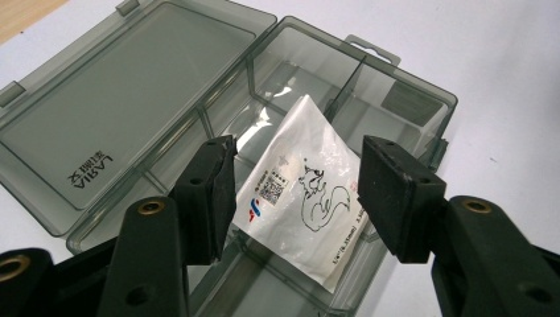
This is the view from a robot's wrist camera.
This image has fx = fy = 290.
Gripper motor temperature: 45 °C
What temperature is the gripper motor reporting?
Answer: The gripper motor is reporting 45 °C.
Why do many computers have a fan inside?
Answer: The fan moves air over hot parts such as the processor to keep them from overheating.
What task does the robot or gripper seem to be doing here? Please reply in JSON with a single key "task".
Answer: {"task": "picking up a packet from, or placing it into, a compartment box"}
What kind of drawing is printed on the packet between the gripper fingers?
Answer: It has a black line drawing of what looks like a cartoon animal with a curled tail.
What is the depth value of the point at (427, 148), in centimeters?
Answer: 17.9 centimetres
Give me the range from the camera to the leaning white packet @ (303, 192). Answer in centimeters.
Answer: 15.5 centimetres
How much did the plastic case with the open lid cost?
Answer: Can't tell from the photo.
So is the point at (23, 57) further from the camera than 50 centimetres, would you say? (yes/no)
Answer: no
